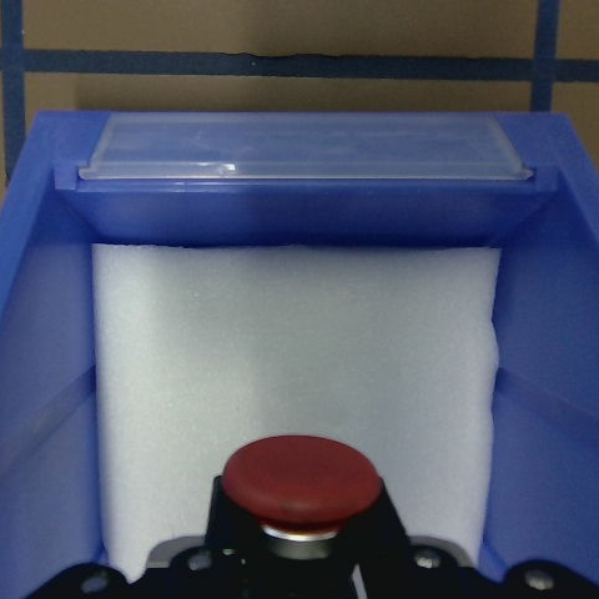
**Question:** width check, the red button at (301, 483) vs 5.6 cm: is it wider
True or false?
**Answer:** false

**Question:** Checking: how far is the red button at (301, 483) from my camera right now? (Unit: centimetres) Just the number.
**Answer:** 13.5

